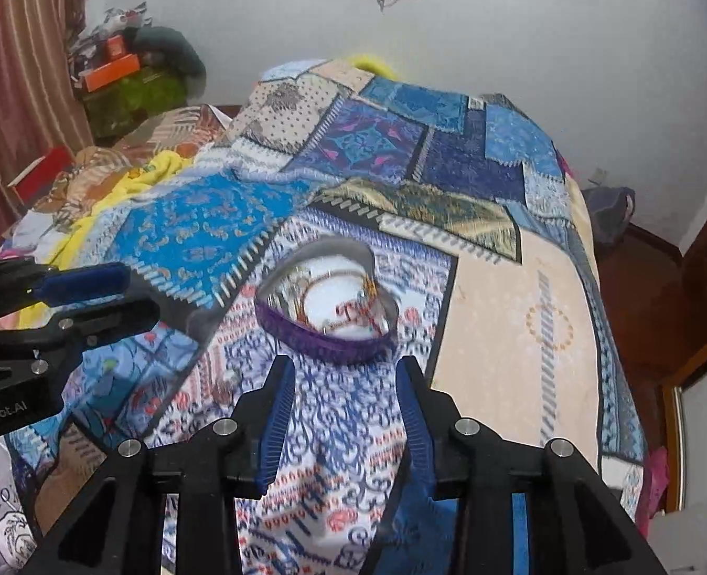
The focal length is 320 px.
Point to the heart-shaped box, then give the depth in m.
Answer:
(331, 343), 0.206 m

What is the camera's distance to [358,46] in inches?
44.63

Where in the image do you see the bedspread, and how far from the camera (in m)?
(509,317), 0.267 m

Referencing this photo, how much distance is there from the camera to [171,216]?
0.318 m

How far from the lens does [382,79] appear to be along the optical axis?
71.8 cm

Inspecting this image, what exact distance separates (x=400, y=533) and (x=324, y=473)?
0.057 meters

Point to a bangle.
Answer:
[341,296]

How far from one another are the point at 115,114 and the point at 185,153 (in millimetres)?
871

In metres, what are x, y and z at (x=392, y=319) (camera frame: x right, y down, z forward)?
(0.026, 0.022, 0.218)

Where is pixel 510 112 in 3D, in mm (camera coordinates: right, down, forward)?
(373, -407, 616)

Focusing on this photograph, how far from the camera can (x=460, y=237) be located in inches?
12.87

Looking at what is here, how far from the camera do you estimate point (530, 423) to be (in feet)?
0.646

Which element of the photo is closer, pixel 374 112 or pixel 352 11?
pixel 374 112

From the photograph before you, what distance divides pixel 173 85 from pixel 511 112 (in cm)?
160.9

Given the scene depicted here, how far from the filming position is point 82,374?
0.190 m

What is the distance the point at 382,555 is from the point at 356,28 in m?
1.561

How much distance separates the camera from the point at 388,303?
0.225 metres

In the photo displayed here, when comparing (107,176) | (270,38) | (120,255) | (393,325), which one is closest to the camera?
(393,325)

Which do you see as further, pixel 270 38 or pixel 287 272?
pixel 270 38

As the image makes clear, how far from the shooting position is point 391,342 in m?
0.243
